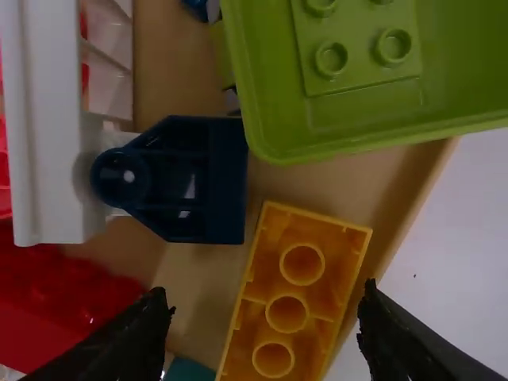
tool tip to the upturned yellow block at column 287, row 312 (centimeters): 0.8
